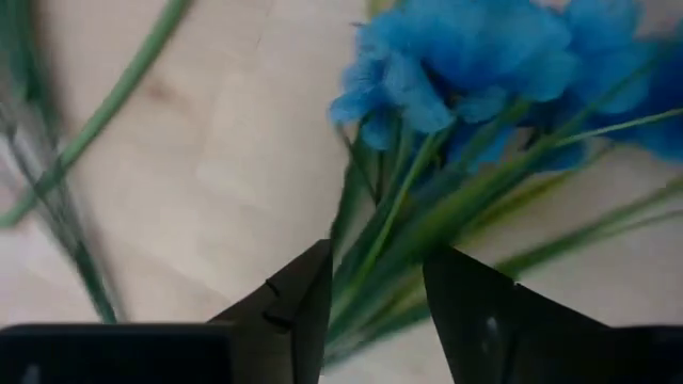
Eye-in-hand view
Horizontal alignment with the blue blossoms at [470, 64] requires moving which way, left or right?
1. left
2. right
2
